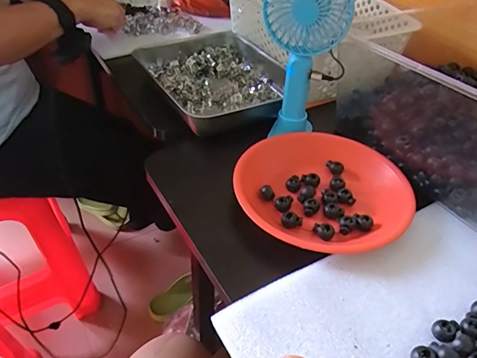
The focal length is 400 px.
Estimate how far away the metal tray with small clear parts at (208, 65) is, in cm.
67.1
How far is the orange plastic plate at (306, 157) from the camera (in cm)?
46.6
